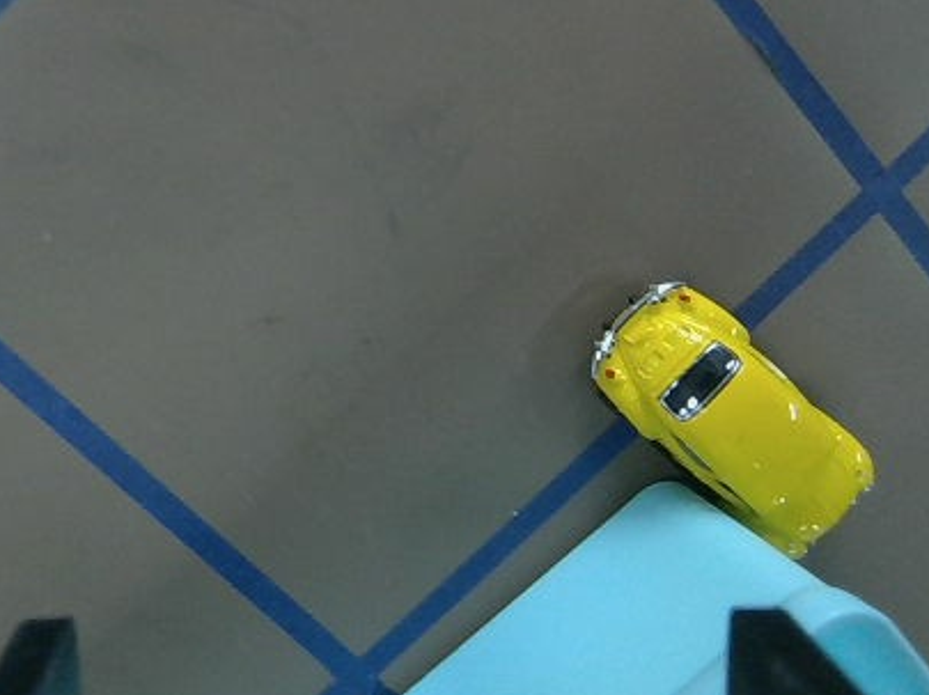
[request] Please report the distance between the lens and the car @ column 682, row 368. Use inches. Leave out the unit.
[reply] 12.8
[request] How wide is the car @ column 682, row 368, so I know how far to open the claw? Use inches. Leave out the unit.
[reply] 1.7
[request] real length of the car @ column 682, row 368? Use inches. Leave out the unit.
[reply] 3.9
